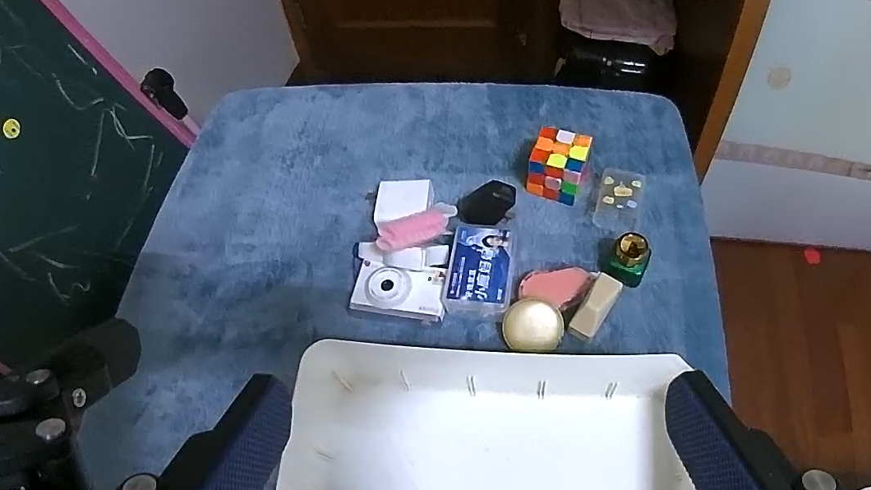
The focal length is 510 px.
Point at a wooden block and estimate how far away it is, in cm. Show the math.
Pixel: (596, 305)
Edge pixels: (577, 336), (613, 278)
Size in the image = sqrt((613 - 577)^2 + (336 - 278)^2) = 68 px
Real size: about 6.1 cm
Depth = focal length * real size / size in the image = 510 * 6.1 / 68 = 45.8 cm
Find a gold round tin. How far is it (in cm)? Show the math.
Pixel: (532, 325)
Edge pixels: (500, 323), (564, 327)
Size in the image = sqrt((564 - 500)^2 + (327 - 323)^2) = 64 px
Real size: about 5.7 cm
Depth = focal length * real size / size in the image = 510 * 5.7 / 64 = 45.4 cm
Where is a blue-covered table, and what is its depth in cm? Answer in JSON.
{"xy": [259, 184], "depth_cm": 57.6}
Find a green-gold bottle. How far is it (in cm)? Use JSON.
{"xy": [626, 256], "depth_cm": 45.5}
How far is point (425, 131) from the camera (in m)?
0.61
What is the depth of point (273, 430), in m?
0.10
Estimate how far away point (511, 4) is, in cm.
144.3
